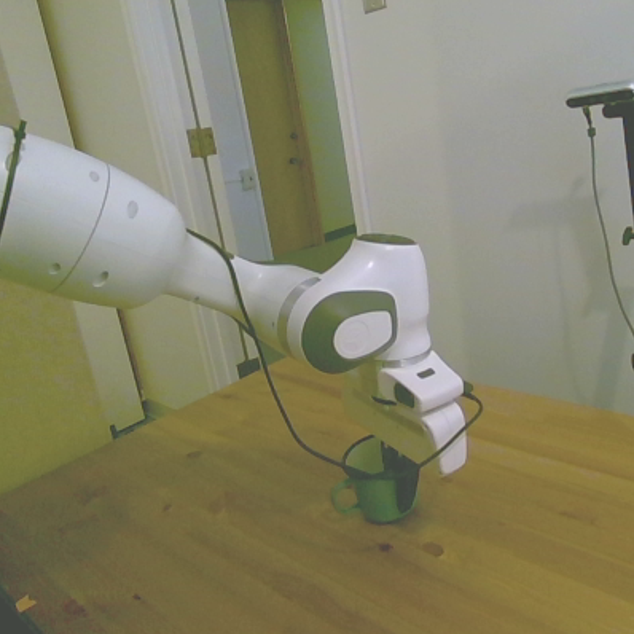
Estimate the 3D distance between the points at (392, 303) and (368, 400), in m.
0.179
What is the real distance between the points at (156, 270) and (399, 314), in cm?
26.2
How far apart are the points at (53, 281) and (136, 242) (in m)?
0.062
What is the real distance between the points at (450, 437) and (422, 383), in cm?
6.4
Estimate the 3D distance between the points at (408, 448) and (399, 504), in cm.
10.5
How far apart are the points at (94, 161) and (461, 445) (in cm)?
44.8
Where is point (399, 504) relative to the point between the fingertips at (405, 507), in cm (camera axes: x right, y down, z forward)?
-0.8, -0.7, -1.0
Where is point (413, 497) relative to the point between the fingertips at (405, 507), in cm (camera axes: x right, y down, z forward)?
1.0, -1.5, -0.9
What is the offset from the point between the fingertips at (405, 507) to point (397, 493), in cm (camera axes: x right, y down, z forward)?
-1.0, -2.2, -1.3
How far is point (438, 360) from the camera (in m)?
0.708
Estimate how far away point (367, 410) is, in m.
0.770
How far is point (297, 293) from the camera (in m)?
0.629
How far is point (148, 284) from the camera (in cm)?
48.7
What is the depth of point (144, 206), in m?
0.473
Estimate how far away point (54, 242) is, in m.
0.432
